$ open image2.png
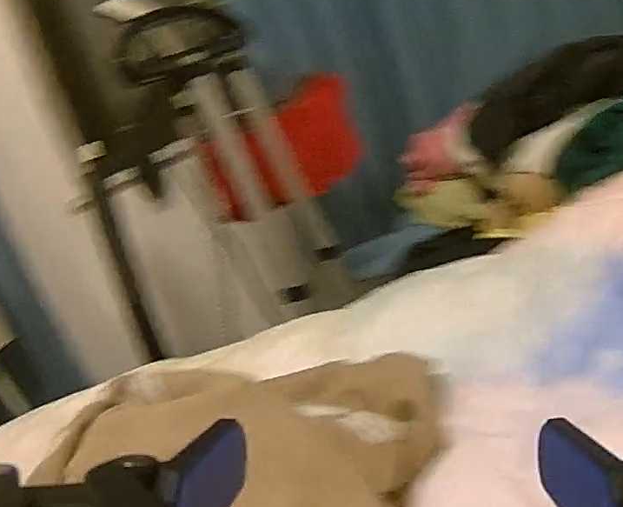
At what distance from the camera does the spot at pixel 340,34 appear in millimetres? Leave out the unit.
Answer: 1483
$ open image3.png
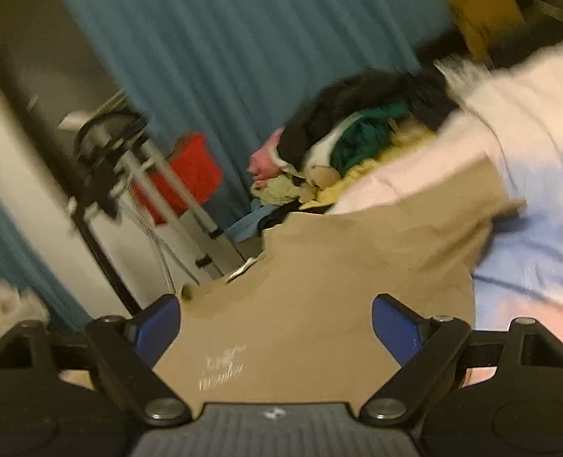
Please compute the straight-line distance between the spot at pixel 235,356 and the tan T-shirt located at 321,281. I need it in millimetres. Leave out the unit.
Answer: 125
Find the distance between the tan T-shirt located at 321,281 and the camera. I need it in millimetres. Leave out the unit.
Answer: 410
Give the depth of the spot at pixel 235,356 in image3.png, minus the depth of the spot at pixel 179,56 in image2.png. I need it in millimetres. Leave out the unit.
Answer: -643
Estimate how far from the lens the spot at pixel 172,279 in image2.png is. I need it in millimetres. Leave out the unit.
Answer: 1838
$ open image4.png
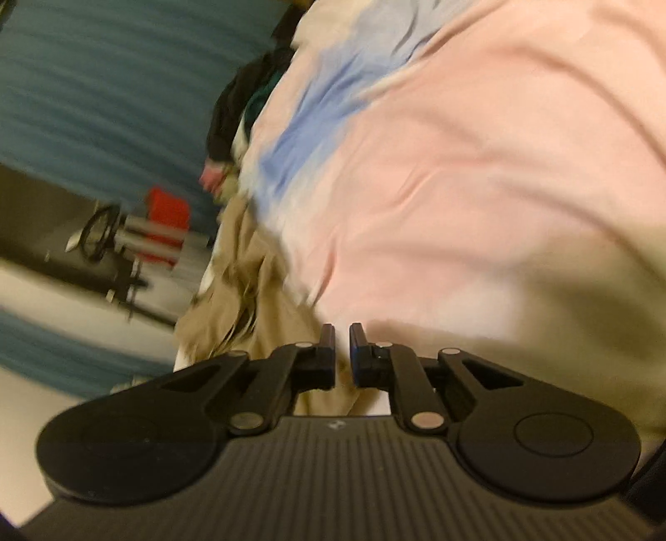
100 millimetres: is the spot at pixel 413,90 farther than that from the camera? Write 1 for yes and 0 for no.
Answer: 1
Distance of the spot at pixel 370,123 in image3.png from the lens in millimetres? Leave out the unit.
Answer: 1112
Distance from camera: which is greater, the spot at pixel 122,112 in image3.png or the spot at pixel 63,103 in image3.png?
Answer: spot at pixel 63,103 in image3.png
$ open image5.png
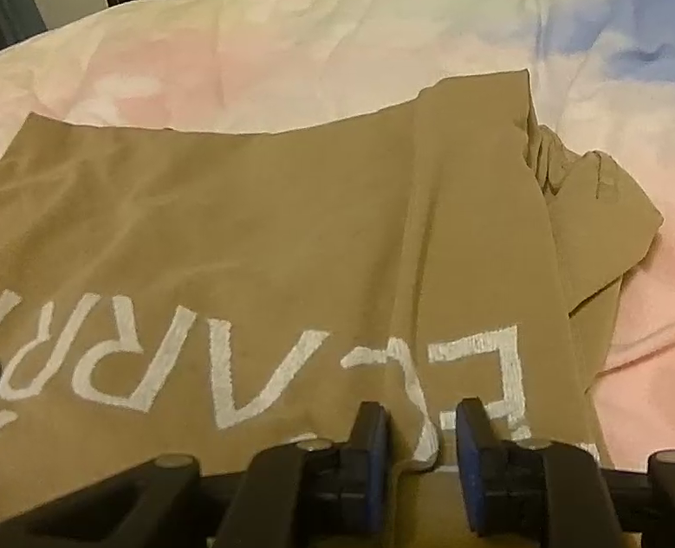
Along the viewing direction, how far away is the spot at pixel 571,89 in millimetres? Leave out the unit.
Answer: 292
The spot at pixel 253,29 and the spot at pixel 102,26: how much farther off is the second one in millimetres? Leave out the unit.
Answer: 97
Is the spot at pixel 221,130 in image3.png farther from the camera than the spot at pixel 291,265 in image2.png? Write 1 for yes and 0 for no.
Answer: 1
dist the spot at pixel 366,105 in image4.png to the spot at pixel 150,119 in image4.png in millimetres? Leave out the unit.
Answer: 1485
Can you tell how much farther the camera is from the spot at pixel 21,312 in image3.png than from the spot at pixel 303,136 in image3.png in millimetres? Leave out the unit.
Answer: 319
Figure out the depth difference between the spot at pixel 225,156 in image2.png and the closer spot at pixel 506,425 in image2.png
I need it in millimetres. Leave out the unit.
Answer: 757
